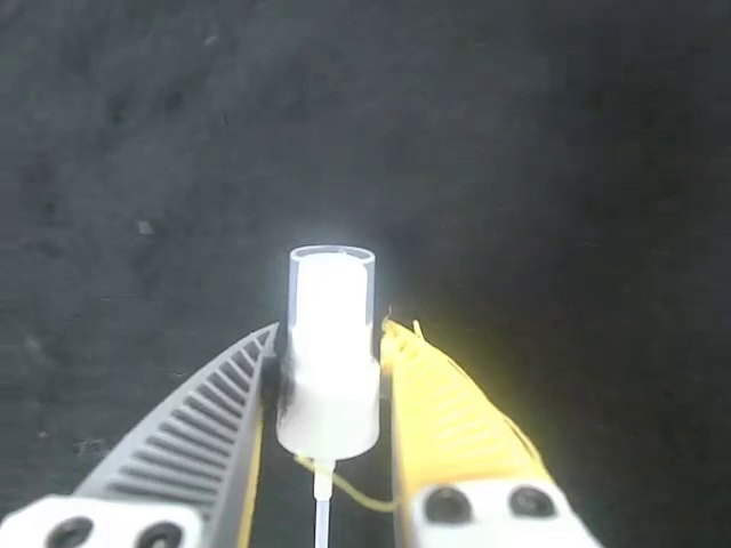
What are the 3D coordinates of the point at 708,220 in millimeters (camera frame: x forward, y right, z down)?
(134, 92, -12)

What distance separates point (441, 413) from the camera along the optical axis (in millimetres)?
100

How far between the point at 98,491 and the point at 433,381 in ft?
0.210

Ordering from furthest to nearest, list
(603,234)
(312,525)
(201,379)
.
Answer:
(312,525) > (603,234) > (201,379)

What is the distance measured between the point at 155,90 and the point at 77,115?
0.066 ft

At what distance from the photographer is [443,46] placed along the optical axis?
12.0 cm

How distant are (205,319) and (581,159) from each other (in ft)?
0.346

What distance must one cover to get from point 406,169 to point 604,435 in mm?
100

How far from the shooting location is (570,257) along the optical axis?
0.137 m

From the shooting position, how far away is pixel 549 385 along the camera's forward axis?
14.9 cm

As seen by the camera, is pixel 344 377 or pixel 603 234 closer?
pixel 344 377

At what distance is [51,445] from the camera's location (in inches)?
5.99

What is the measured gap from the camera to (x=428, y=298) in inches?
5.51

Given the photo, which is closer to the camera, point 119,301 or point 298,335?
point 298,335

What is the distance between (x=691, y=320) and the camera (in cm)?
14.3

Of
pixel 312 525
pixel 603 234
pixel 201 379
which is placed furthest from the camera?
pixel 312 525

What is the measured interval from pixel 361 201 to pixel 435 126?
1.01 inches

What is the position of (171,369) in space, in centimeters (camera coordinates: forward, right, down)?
(14.5, -5.0, 2.8)

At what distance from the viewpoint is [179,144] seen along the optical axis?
12.6 centimetres

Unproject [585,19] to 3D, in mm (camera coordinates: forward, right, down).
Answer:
(119, 53, -56)

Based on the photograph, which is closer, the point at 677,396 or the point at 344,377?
the point at 344,377

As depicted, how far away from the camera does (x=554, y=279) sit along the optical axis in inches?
5.46

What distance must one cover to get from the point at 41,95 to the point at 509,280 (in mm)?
124
